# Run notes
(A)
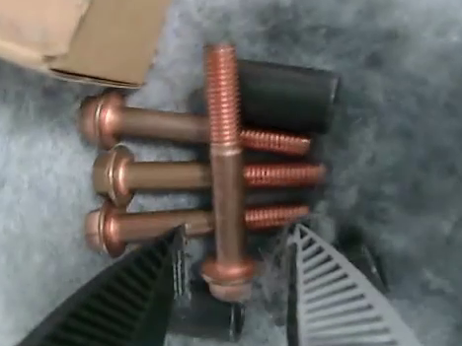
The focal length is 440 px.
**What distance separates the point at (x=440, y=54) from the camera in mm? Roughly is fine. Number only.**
129

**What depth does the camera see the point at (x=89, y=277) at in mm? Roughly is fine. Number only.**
167

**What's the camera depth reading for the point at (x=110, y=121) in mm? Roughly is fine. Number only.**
147

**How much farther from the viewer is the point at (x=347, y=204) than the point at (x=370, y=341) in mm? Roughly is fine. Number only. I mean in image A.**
56

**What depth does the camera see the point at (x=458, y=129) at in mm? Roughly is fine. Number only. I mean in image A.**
129

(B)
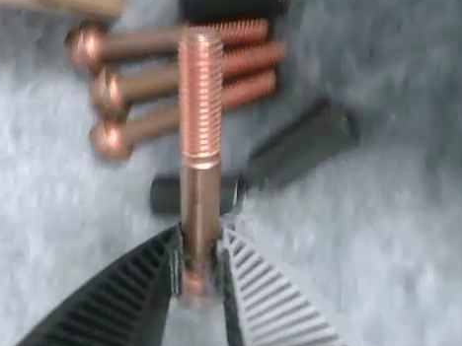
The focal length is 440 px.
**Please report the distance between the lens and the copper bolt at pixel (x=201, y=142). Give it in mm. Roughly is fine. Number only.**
110

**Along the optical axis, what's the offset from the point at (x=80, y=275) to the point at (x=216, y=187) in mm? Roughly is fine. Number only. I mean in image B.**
-85

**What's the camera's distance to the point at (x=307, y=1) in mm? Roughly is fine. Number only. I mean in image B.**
151

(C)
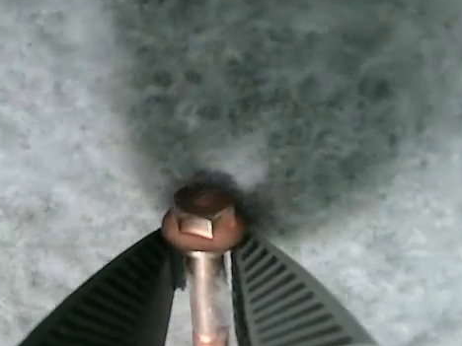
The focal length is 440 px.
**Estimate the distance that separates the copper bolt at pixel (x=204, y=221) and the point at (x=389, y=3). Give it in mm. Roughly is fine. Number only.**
64

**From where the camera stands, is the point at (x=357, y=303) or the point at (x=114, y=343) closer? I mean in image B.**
point at (x=114, y=343)

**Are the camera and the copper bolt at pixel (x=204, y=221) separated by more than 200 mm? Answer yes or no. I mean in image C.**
no

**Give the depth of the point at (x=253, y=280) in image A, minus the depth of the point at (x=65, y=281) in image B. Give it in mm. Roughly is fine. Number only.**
-70

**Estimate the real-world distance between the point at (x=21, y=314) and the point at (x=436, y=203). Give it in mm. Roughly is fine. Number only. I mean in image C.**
140

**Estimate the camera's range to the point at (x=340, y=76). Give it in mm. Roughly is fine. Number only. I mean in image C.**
106

